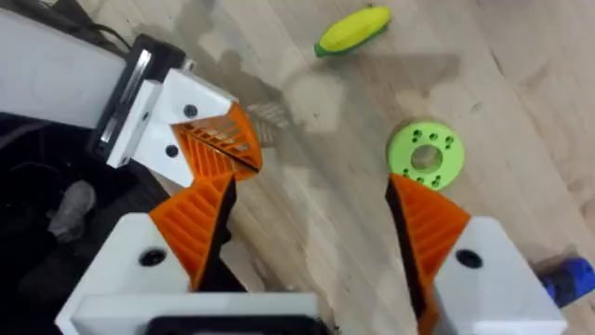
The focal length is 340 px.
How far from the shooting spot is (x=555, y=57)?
0.381m

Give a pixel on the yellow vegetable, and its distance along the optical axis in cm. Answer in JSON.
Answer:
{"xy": [353, 30], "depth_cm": 36.8}

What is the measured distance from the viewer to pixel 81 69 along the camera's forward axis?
0.217 meters

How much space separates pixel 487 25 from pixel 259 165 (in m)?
0.304

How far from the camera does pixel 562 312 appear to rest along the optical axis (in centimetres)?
48.3

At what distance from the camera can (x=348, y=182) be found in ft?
1.491

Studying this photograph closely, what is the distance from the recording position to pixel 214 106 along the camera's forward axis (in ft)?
0.841

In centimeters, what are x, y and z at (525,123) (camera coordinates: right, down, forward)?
(26.8, -4.7, 40.6)

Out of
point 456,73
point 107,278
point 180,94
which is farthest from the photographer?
point 456,73

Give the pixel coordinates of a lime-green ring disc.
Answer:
[425, 153]

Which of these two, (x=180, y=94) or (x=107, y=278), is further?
(x=180, y=94)

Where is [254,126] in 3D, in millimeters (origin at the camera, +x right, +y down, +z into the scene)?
(-62, -48, 444)

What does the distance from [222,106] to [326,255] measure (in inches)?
12.30

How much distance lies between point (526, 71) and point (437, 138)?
0.123 meters

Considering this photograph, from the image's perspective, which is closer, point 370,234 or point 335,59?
point 335,59

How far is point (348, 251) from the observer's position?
48.8 centimetres

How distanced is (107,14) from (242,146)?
29.6cm

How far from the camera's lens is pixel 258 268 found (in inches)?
20.29

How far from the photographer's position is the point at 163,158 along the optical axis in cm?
26.9
